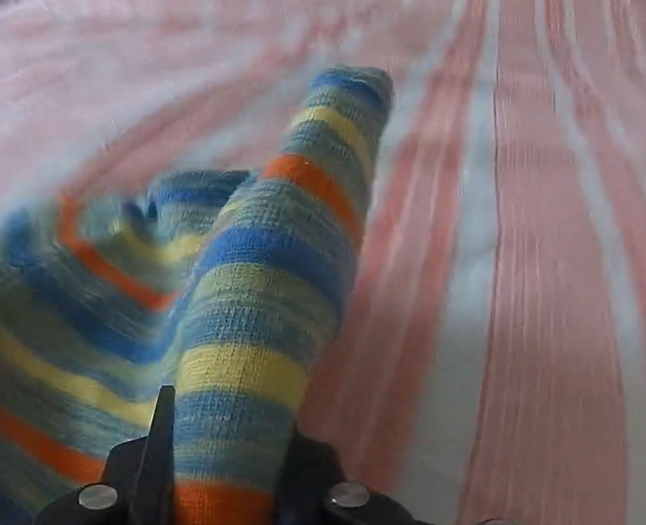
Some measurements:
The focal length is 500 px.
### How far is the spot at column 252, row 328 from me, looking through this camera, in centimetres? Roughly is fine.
10 cm

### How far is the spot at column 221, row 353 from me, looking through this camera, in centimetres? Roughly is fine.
9 cm

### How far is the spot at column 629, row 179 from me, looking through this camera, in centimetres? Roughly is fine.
41 cm

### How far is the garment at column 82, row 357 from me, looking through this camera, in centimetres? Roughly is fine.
16 cm

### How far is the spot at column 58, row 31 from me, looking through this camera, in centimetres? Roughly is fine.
57 cm

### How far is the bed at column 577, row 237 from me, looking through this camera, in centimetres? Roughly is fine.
31 cm

